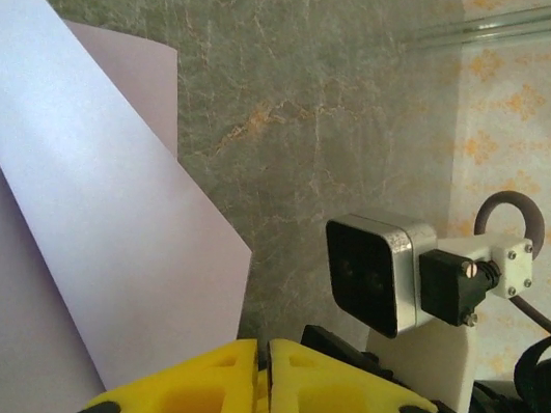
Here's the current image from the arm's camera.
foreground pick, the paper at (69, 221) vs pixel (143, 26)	the paper at (69, 221)
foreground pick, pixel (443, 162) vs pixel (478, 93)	pixel (443, 162)
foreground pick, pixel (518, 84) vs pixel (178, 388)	pixel (178, 388)
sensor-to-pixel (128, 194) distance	11.6 centimeters
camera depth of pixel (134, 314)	12.4 centimeters
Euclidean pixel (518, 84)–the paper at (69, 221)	76.2 centimeters
